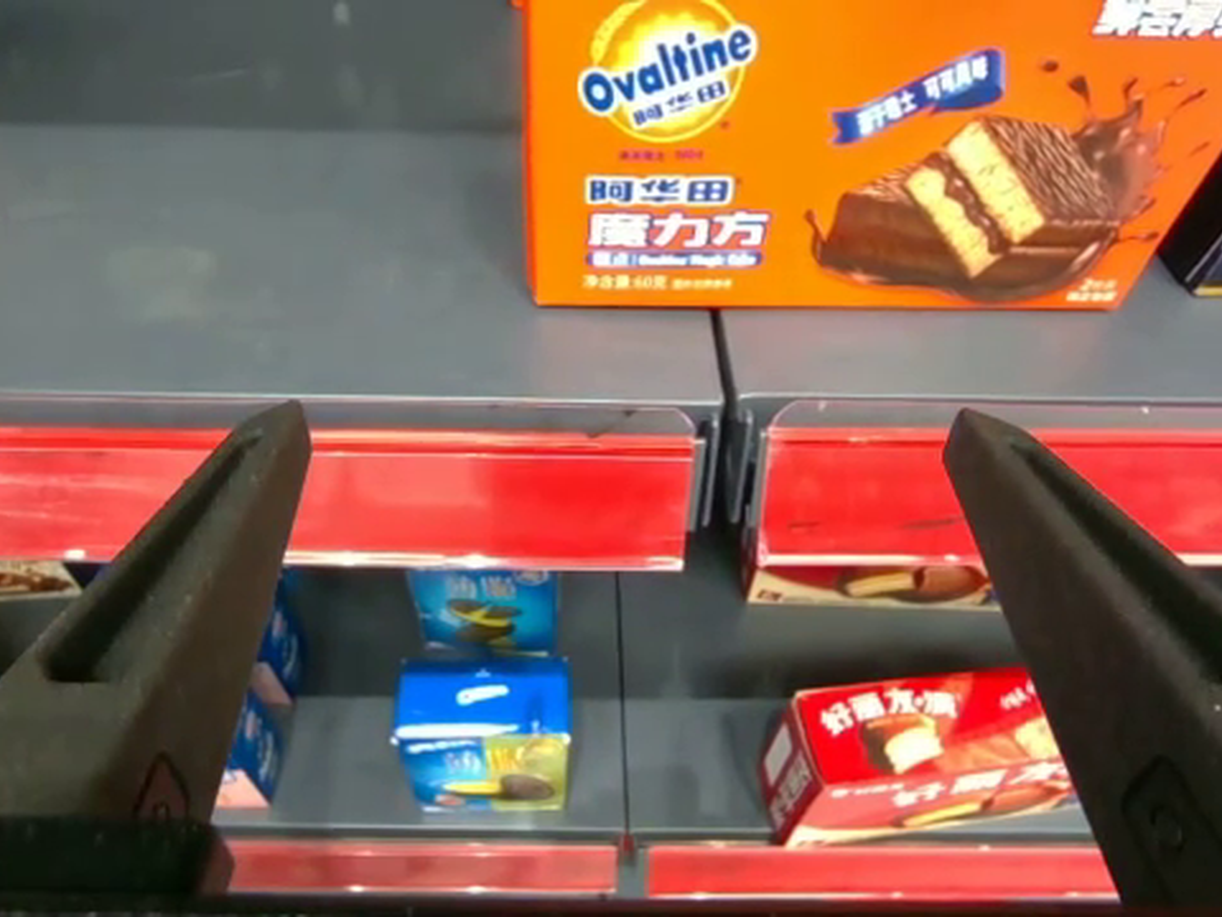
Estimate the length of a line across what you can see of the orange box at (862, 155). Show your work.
Actual size ≈ 17.9 cm
Opposite edges: (525, 155), (1218, 155)
Size in the image = 1218 - 525 = 693 px
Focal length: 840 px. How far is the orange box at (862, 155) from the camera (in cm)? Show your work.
Depth = focal length × actual size / size in the image = 840 × 17.9 / 693 = 21.7 cm
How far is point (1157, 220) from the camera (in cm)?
22.9
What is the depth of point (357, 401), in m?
0.23
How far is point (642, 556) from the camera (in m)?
0.24
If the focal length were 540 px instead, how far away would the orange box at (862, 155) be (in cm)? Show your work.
Depth = focal length × actual size / size in the image = 540 × 17.9 / 693 = 13.9 cm
